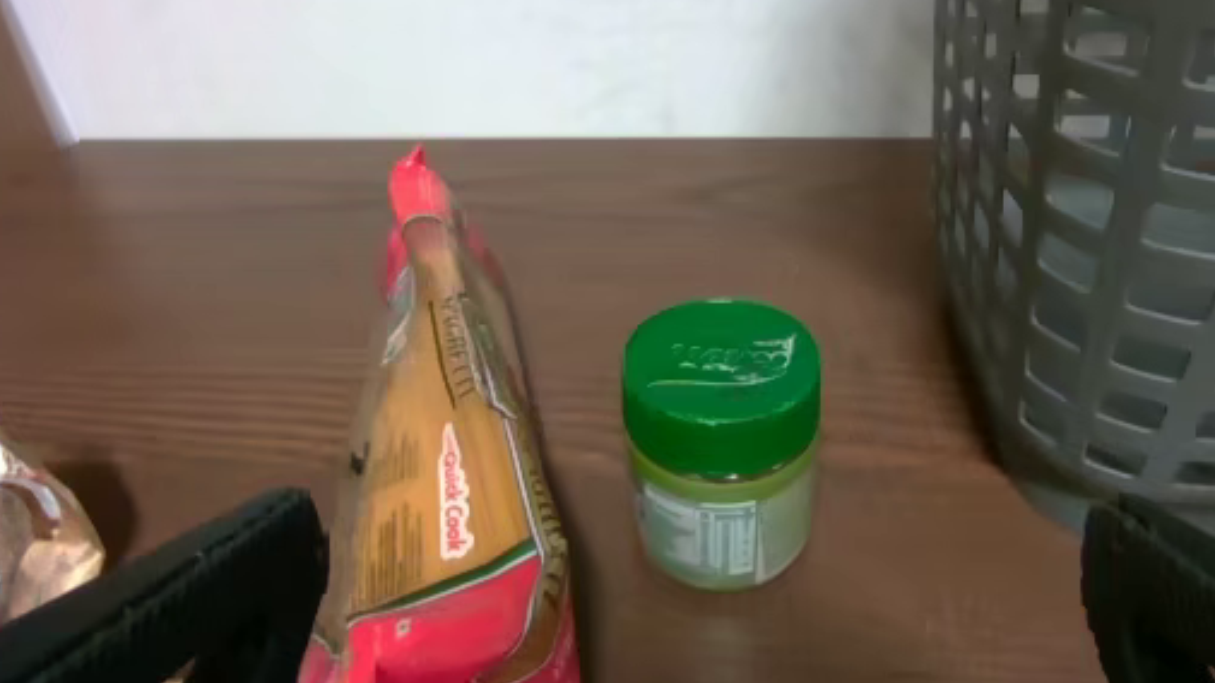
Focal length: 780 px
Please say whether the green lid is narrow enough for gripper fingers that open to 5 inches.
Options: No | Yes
Yes
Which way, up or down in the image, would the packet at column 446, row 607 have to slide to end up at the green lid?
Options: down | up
up
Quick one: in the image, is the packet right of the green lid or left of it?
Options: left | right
left
